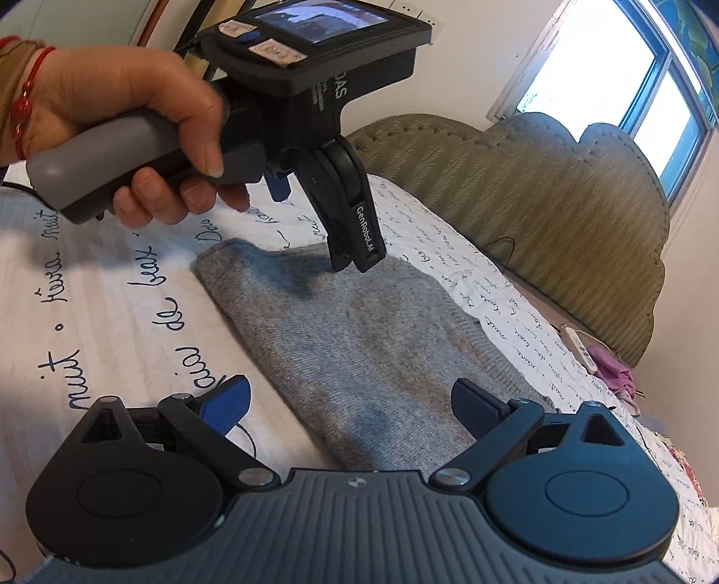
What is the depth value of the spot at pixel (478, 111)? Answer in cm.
From the viewpoint of this photo, the spot at pixel (478, 111) is 87.6 cm away.

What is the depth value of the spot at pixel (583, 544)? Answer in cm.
From the viewpoint of this photo, the spot at pixel (583, 544) is 3.3 cm away.

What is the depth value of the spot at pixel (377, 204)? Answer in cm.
From the viewpoint of this photo, the spot at pixel (377, 204) is 60.1 cm away.

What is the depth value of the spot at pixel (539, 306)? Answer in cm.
From the viewpoint of this photo, the spot at pixel (539, 306) is 105.9 cm away.

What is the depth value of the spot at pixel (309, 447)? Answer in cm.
From the viewpoint of this photo, the spot at pixel (309, 447) is 14.9 cm away.

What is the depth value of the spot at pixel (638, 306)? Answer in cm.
From the viewpoint of this photo, the spot at pixel (638, 306) is 127.2 cm away.

